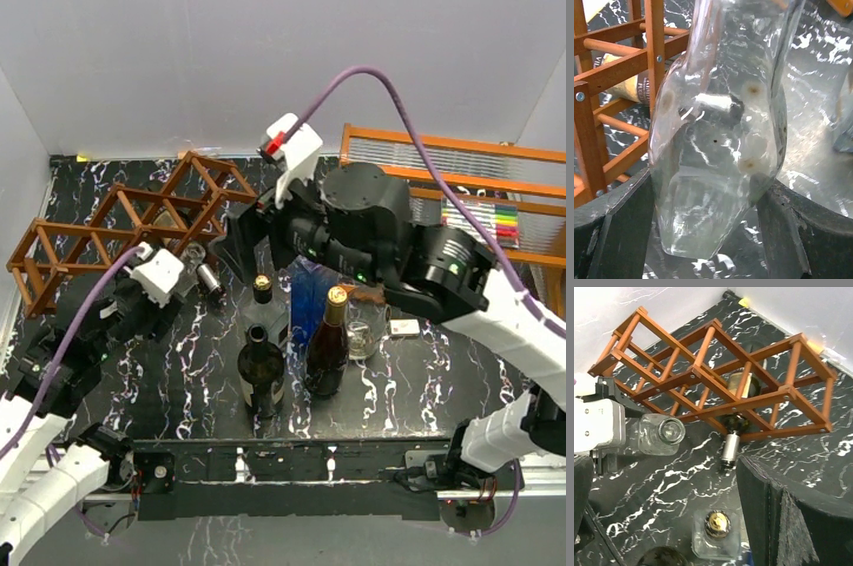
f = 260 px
Point 845,516 is how far from the camera? Use m.
0.06
How much distance separates the camera from point 584,388? Use m.
0.22
Q: distance between point 580,562 and point 687,328? Use m.
0.69
Where along the depth axis is point 847,407, counting from the camera? Use m.
0.68
Tell me the distance between the camera and point 580,562. Use m.
0.50
Estimate the distance that separates point 847,329 and point 839,353. Use m.
0.07
Let me know the depth of point 847,329. Use m.
0.69
